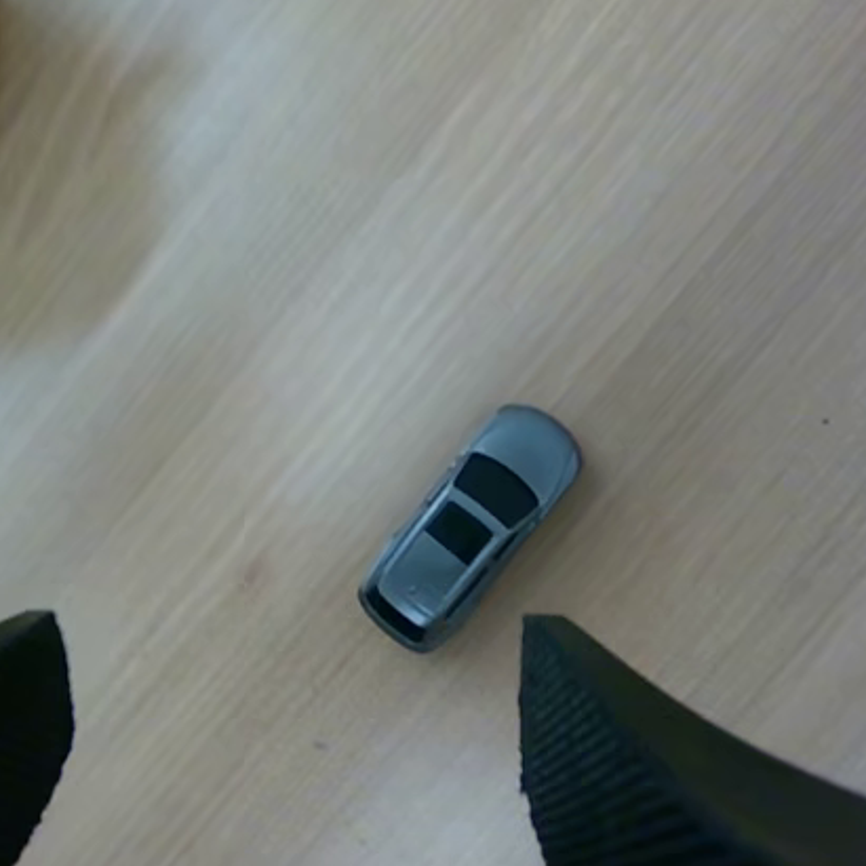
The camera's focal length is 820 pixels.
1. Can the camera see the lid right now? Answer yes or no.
no
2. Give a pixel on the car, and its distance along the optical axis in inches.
(470, 523), 7.7 inches
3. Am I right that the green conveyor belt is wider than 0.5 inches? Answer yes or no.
I can't spot any green conveyor belt.
